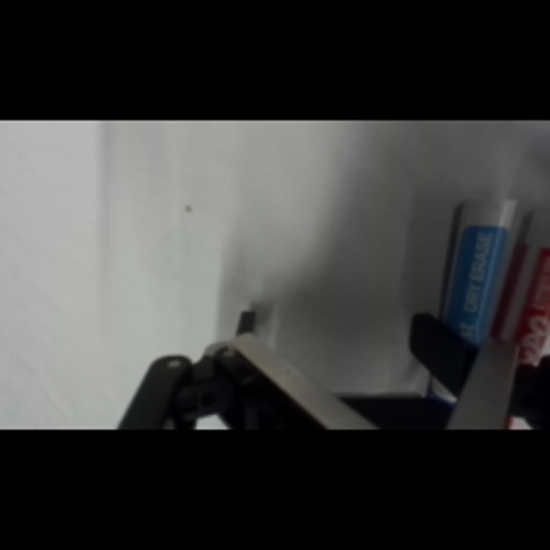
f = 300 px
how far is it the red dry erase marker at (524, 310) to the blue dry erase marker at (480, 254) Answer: 1.2 inches
